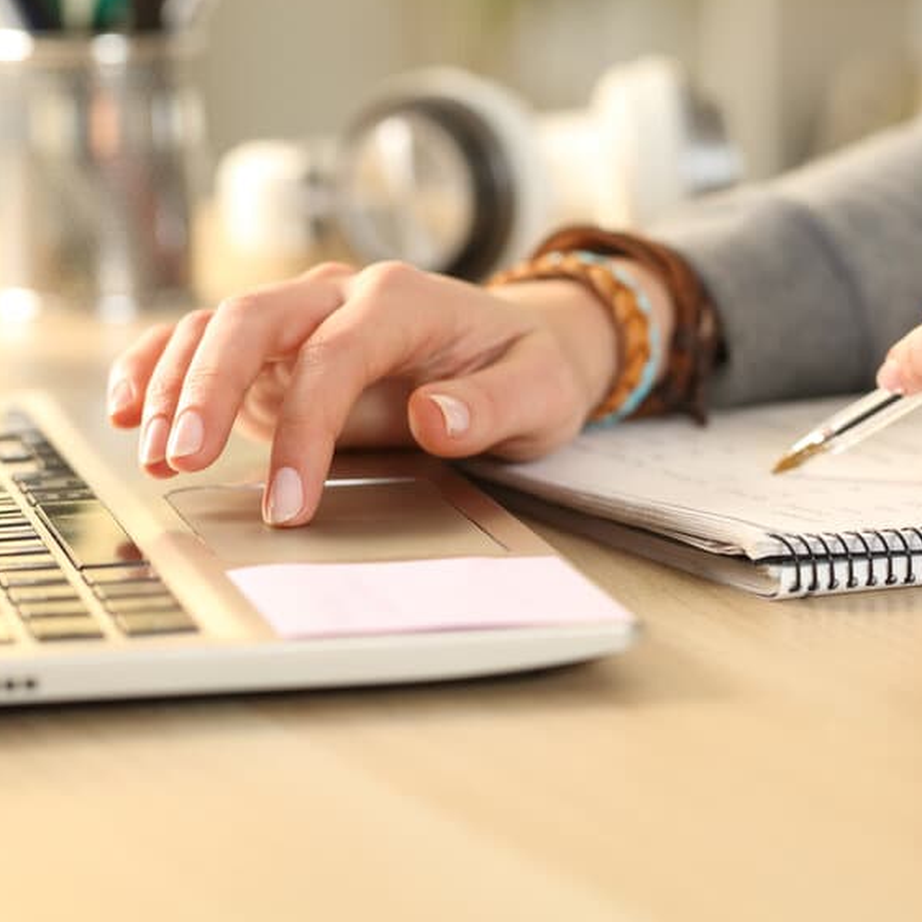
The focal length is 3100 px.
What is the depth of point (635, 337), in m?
0.76
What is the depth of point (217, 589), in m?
0.60
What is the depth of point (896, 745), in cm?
55.6
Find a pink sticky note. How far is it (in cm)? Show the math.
Position in the image: (424, 596)
Edges: (241, 593), (619, 602)
Apparent span = √((619 − 241)² + (602 − 593)²) = 378 px
Real span ≈ 7.2 cm
Depth = focal length × real span ÷ apparent span = 3100 × 7.2 ÷ 378 = 59.0 cm
